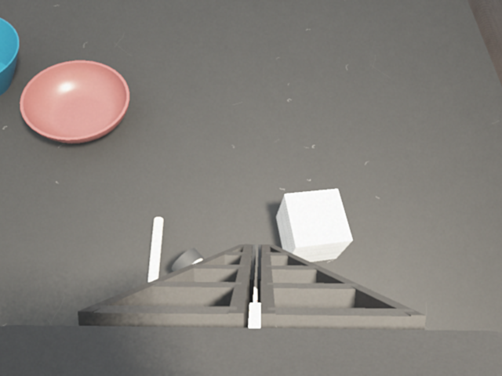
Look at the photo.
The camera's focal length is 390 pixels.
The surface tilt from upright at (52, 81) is 33°.
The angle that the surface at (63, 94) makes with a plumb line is 60°.
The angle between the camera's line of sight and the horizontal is 61°.
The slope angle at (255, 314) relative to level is 16°.
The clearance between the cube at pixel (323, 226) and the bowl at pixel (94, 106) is 0.213 meters.
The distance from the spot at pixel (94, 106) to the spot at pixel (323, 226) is 0.325 meters.
